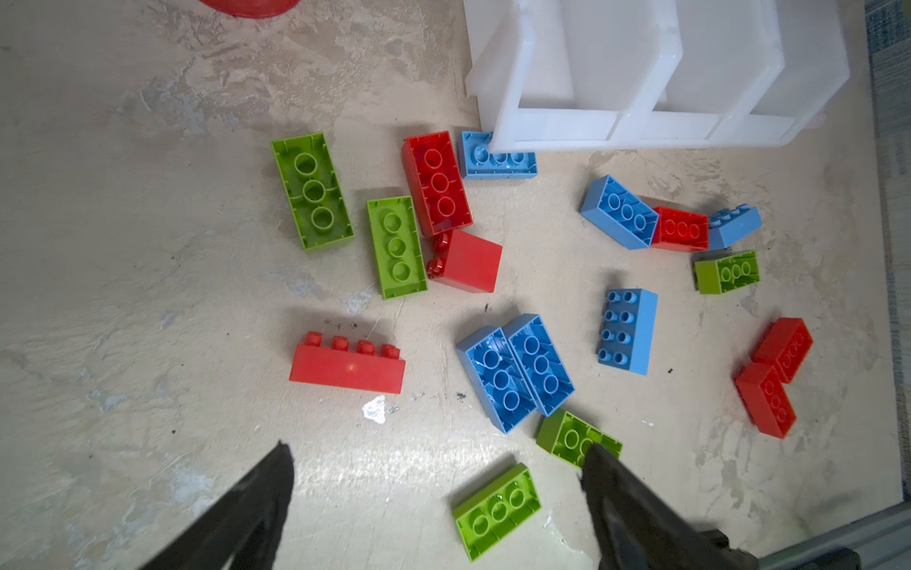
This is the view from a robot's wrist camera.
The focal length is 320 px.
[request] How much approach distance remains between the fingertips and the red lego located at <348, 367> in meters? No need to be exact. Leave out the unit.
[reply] 0.08
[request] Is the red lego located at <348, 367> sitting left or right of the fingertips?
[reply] left
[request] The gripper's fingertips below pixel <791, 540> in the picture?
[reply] no
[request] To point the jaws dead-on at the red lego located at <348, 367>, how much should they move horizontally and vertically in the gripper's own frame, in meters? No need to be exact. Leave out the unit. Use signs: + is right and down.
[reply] -0.05, 0.04
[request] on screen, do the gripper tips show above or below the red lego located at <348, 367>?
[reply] below
